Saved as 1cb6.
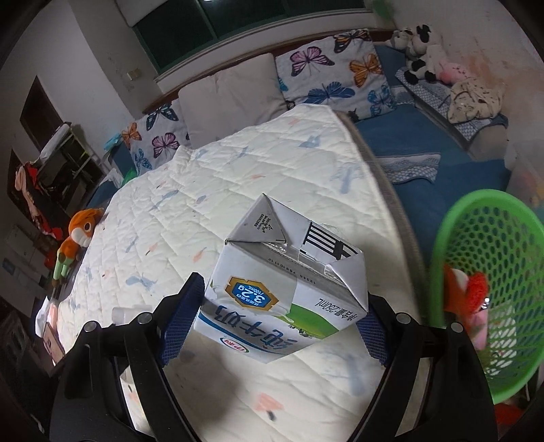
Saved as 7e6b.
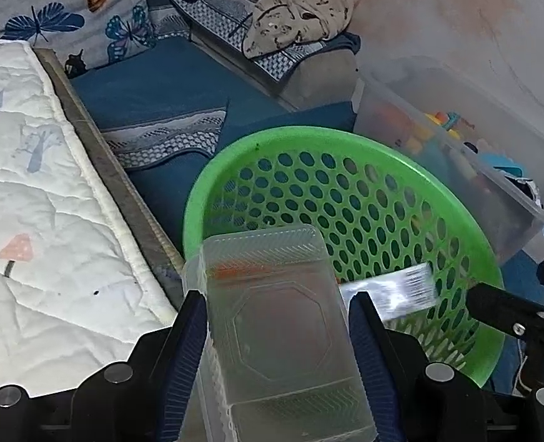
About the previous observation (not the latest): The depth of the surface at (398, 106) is 88.7 cm.
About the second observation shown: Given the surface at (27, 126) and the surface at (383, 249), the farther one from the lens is the surface at (383, 249).
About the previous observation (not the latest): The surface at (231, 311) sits 9.9 cm from the camera.
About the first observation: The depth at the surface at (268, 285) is 8.4 cm.
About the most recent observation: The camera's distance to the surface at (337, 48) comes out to 90.5 cm.
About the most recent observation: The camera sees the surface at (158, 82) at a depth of 96.4 cm.
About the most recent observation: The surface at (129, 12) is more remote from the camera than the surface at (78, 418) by 91.8 cm.
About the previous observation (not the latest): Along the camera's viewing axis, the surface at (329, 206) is 26.3 cm out.
